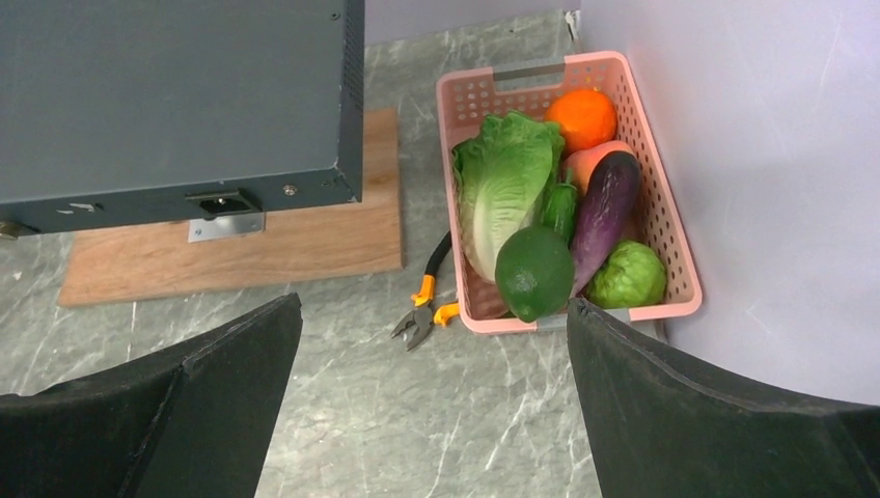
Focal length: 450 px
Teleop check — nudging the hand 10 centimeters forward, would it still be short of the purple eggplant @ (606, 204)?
Yep

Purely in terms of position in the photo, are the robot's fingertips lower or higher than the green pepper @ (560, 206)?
In the photo, the robot's fingertips appear lower than the green pepper @ (560, 206).

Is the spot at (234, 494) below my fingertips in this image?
Yep.

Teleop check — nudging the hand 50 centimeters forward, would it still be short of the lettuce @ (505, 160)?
Nope

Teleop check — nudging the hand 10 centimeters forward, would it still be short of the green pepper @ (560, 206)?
Yep

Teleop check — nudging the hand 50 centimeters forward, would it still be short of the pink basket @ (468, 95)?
Nope

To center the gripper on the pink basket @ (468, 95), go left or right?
Should be right.

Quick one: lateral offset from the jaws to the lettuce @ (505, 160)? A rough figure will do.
Roughly 0.06 meters right.

